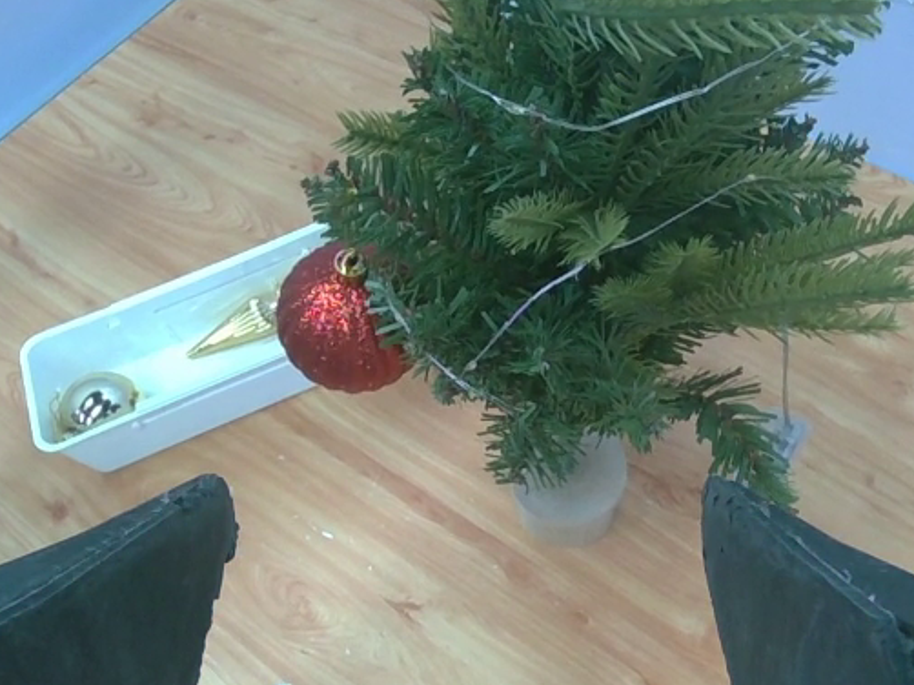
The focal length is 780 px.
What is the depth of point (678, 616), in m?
0.484
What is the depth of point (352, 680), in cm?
48.2
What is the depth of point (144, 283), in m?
0.641
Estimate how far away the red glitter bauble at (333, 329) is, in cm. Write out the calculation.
Actual size ≈ 5.3 cm
Edge pixels: (303, 259), (361, 392)
Size in the image = √((361 - 303)² + (392 - 259)²) = 145 px
Depth = focal length · actual size / size in the image = 780 · 5.3 / 145 = 28.5 cm
